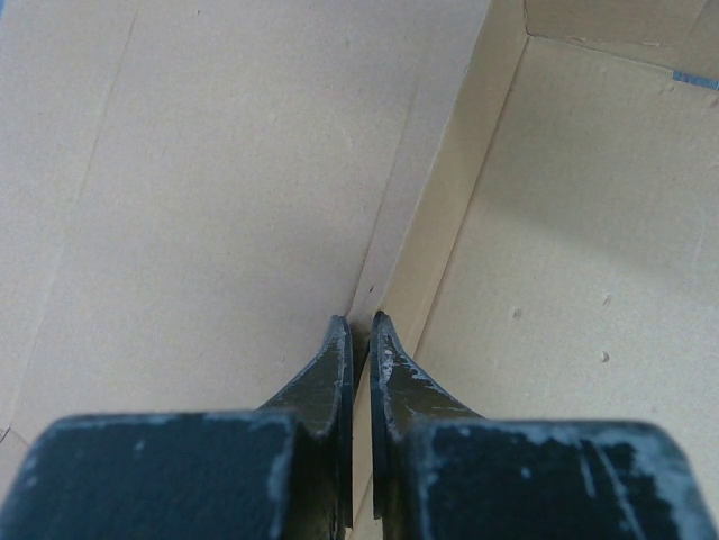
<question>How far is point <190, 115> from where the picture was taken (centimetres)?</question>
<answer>~20.4 centimetres</answer>
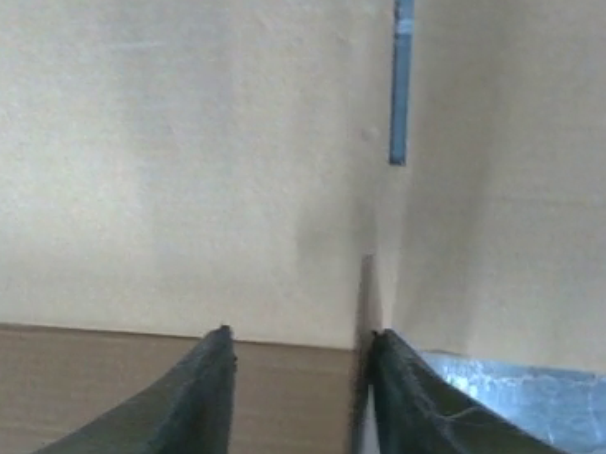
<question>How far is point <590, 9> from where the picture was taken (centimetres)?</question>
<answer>~13.6 centimetres</answer>
